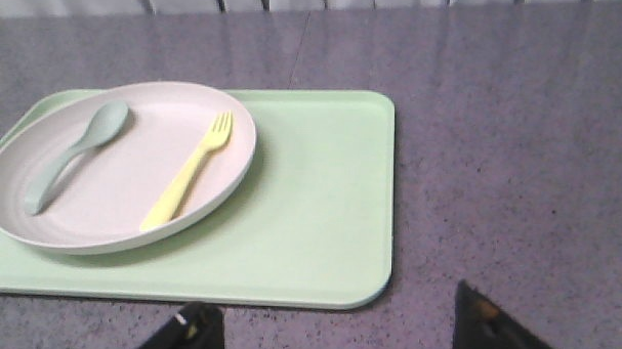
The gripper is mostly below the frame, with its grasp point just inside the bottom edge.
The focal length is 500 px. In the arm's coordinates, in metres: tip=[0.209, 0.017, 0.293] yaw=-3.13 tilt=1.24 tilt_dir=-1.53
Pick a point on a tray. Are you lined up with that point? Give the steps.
Tray: pixel (319, 209)
Where the gripper would land if lowered vertically: below the image
Offset right in the image ≈ -0.025 m
Offset up in the image ≈ 0.236 m
Image right, in the arm's axes = (cos(yaw), sin(yaw)) = (cos(-3.13), sin(-3.13)) = (-1.000, -0.012)
Image up, in the arm's axes = (-sin(yaw), cos(yaw)) = (0.012, -1.000)
Move = offset right × image right + offset up × image up = -0.025 × (-1.000, -0.012) + 0.236 × (0.012, -1.000) = (0.028, -0.236) m
Goal = tip + move = (0.209, 0.017) + (0.028, -0.236) = (0.237, -0.219) m
Distance to move = √(0.028² + (-0.236)²) = 0.238 m
Lined up (within 0.02 m)? 0.238 ≥ 0.02, so no
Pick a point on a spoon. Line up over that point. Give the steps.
Spoon: pixel (71, 153)
Where the gripper would land if lowered vertically: below the image
Offset right in the image ≈ -0.249 m
Offset up in the image ≈ 0.313 m
Image right, in the arm's axes = (cos(yaw), sin(yaw)) = (cos(-3.13), sin(-3.13)) = (-1.000, -0.012)
Image up, in the arm's axes = (-sin(yaw), cos(yaw)) = (0.012, -1.000)
Move = offset right × image right + offset up × image up = -0.249 × (-1.000, -0.012) + 0.313 × (0.012, -1.000) = (0.253, -0.310) m
Goal = tip + move = (0.209, 0.017) + (0.253, -0.310) = (0.462, -0.293) m
Distance to move = √(0.253² + (-0.310)²) = 0.400 m
Already lined up (within 0.02 m)? 0.400 ≥ 0.02, so no
